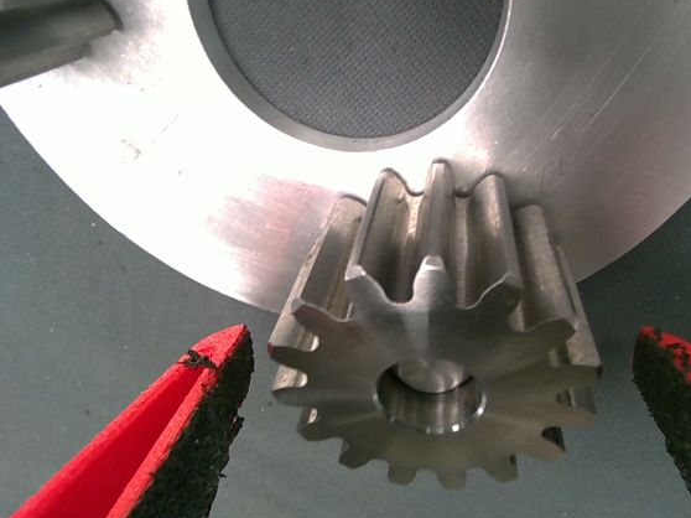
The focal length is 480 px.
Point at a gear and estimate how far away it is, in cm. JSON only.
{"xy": [434, 346], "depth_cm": 7.1}
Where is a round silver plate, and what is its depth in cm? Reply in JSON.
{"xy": [642, 48], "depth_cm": 7.7}
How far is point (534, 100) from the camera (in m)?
0.083
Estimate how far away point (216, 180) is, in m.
0.095
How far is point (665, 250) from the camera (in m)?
0.103
